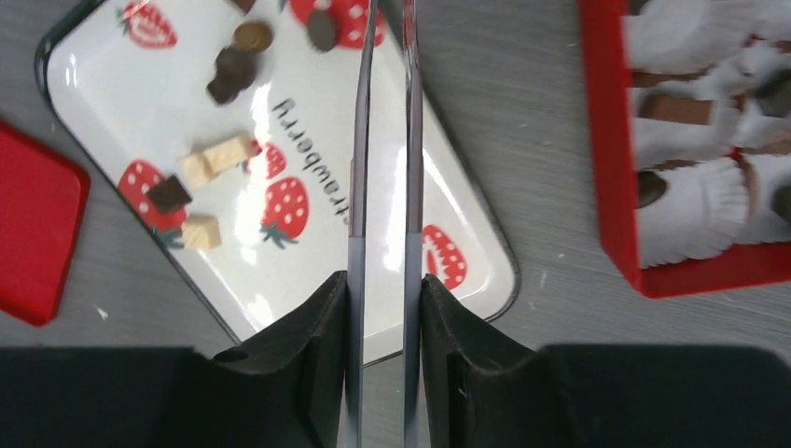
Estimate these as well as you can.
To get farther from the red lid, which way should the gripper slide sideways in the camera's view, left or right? Right
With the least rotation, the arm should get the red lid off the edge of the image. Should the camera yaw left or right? Right
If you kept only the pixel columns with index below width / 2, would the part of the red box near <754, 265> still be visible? No
